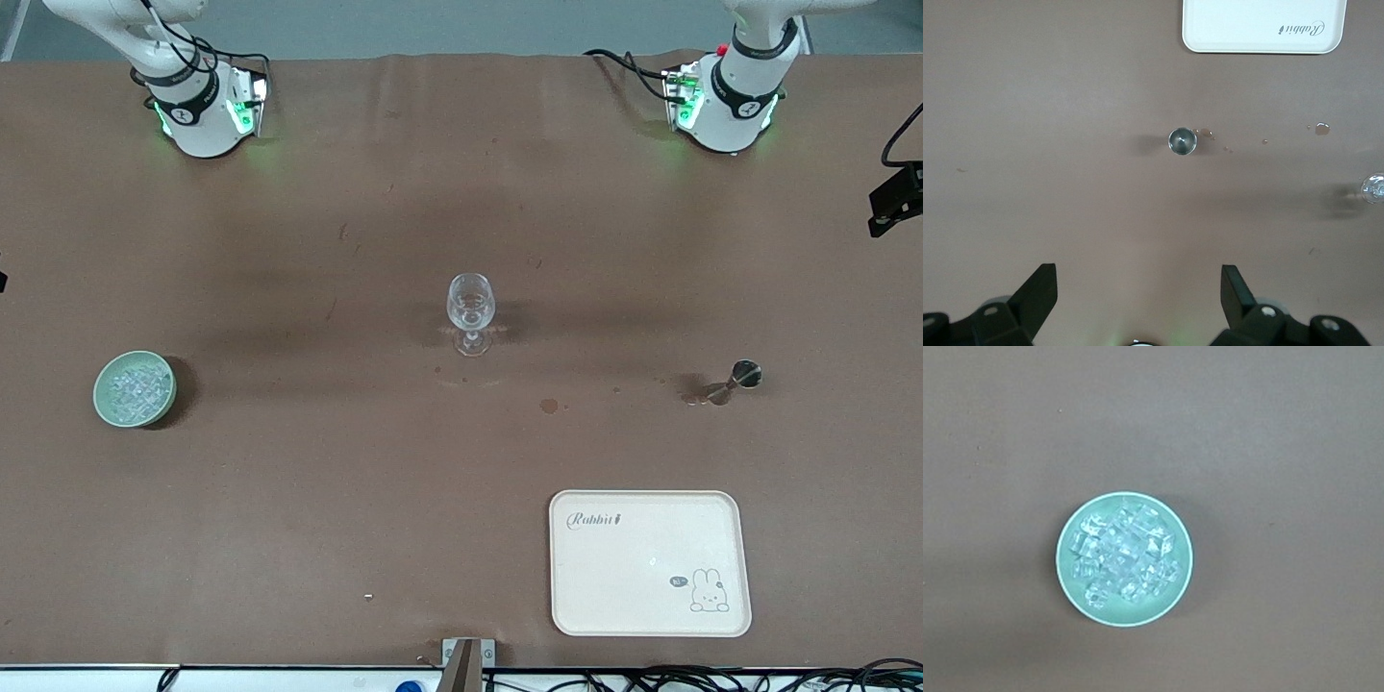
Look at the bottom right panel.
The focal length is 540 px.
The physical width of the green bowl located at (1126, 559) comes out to 137 mm.
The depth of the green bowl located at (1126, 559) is 558 mm.
